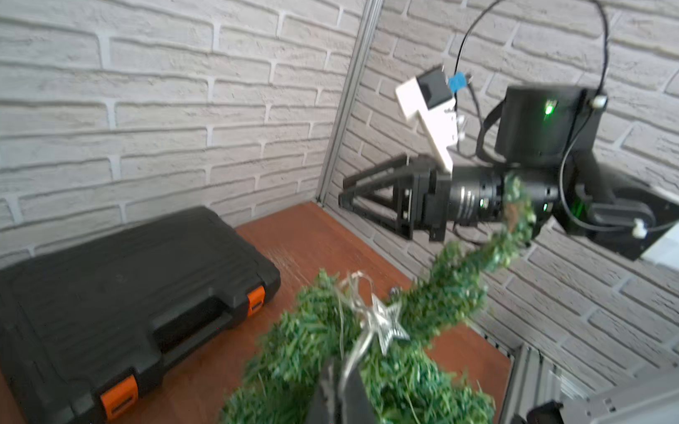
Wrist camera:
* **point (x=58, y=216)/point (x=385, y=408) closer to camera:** point (x=385, y=408)
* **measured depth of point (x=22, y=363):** 342 millimeters
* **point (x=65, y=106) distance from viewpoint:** 419 millimeters
